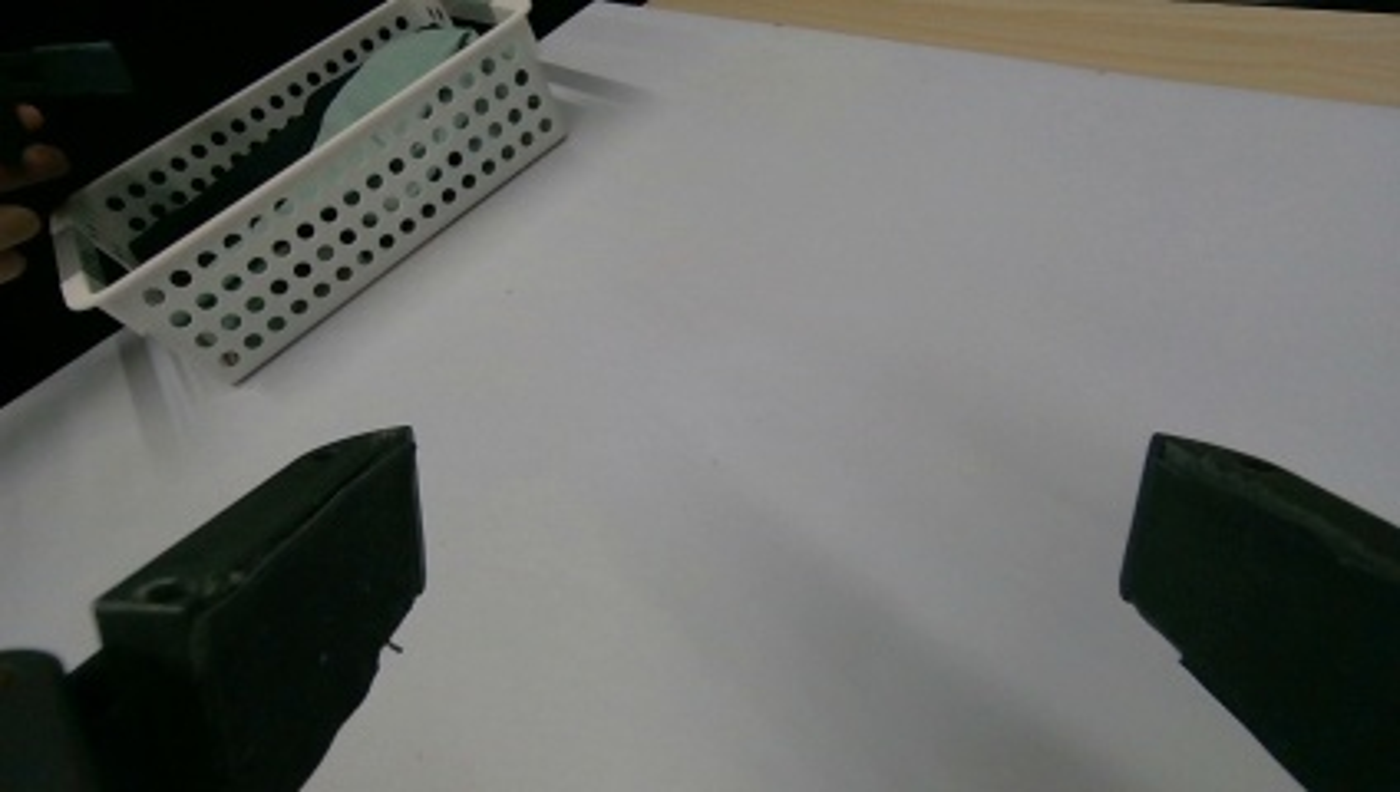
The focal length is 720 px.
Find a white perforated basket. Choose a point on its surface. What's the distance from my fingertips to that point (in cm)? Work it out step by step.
Where the fingertips would meet: pixel (755, 437), depth ≈ 11.2 cm
White perforated basket: pixel (348, 179), depth ≈ 36.1 cm
Forward = object depth − fingertip depth = 36.1 − 11.2 = 24.9 cm
Right of the fingertips ≈ -18.6 cm
Down from the fingertips ≈ -11.6 cm
Straight-line distance = √(forward² + right² + down²) = √(24.9² + (-18.6)² + (-11.6)²) = 33.2 cm
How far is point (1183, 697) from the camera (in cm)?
16.1
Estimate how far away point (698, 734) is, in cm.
19.1
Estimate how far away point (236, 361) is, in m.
0.368
